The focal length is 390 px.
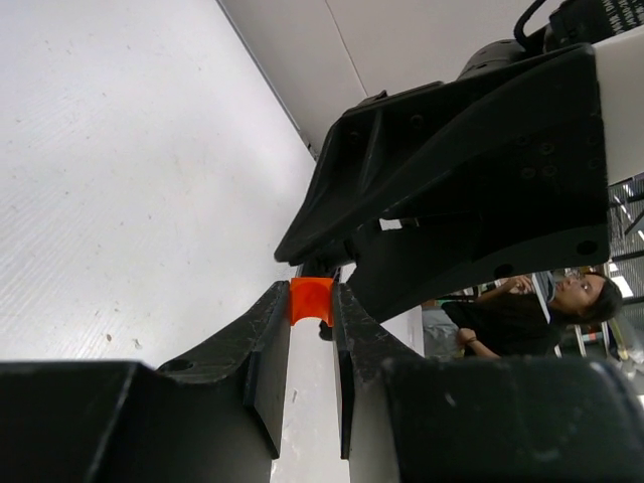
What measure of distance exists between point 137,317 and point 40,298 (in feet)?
0.270

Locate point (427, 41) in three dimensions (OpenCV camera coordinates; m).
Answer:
(0.192, -0.386, 0.734)

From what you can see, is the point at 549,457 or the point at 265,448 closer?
the point at 549,457

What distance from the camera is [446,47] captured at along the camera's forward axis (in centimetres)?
73.8

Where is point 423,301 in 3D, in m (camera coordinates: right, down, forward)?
(0.040, 0.022, 0.162)

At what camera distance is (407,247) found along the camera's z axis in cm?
18.5

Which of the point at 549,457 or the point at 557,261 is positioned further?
the point at 557,261

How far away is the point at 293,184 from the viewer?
71.9 cm

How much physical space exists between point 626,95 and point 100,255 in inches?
14.49

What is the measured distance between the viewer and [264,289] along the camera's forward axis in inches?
21.44

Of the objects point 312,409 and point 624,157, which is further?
point 312,409

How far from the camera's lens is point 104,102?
15.31 inches

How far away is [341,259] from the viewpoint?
0.677 meters

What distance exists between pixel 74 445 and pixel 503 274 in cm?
16.7

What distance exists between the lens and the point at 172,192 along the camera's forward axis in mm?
439

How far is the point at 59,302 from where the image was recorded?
0.299 m

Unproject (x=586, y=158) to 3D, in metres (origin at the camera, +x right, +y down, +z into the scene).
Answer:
(0.099, -0.034, 0.148)

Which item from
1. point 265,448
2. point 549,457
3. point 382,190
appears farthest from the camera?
point 382,190

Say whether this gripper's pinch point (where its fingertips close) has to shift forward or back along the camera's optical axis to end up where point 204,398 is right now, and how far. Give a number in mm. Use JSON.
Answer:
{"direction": "back", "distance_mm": 106}

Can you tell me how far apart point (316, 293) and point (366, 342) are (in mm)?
53

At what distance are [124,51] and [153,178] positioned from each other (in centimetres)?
15.0

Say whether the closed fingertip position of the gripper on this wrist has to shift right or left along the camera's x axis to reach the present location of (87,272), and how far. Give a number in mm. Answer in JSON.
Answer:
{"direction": "left", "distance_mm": 192}

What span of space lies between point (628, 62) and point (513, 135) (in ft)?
0.144

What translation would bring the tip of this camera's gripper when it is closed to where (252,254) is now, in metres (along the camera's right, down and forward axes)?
(-0.094, -0.007, 0.391)

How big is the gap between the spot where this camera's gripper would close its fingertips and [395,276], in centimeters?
4.2

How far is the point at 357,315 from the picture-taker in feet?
0.344

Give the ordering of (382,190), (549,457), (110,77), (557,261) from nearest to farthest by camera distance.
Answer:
(549,457) → (382,190) → (557,261) → (110,77)
